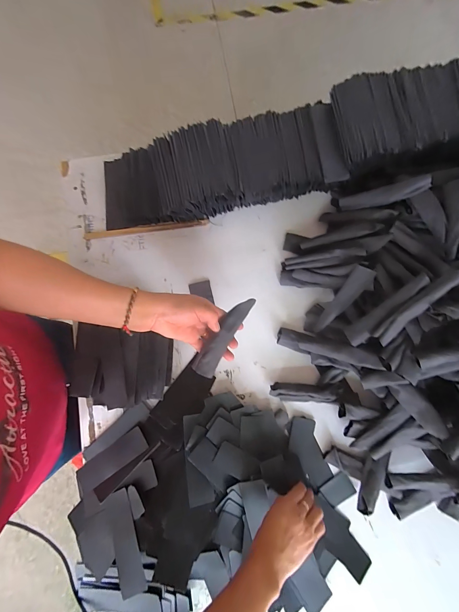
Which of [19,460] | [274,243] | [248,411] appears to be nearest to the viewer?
[19,460]

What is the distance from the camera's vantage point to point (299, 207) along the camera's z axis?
2.024 ft

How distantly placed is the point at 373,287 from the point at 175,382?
0.418 meters

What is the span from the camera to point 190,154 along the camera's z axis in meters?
0.550

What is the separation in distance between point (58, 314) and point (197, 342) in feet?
0.653

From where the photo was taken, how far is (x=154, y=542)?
0.456 meters

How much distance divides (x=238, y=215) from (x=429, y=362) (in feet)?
1.478

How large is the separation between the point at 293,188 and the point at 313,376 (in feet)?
1.232

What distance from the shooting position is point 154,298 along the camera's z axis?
15.71 inches

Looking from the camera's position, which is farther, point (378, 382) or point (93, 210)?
point (93, 210)

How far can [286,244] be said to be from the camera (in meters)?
0.601

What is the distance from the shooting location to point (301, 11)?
1.698 meters

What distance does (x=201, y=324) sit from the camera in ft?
1.475

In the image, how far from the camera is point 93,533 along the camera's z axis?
19.76 inches

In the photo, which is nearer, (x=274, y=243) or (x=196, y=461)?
(x=196, y=461)

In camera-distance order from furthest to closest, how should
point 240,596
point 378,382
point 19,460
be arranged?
1. point 378,382
2. point 240,596
3. point 19,460

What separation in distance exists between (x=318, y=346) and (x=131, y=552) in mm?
488

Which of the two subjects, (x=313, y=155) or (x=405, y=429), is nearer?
(x=405, y=429)

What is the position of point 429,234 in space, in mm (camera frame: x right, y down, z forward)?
(355, -127, 488)

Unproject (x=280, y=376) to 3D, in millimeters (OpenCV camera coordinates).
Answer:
(103, 142, 557)

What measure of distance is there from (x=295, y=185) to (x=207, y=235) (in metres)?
0.208

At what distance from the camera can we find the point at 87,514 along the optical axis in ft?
1.665

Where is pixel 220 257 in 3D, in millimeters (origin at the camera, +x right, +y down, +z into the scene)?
(-19, -105, 602)
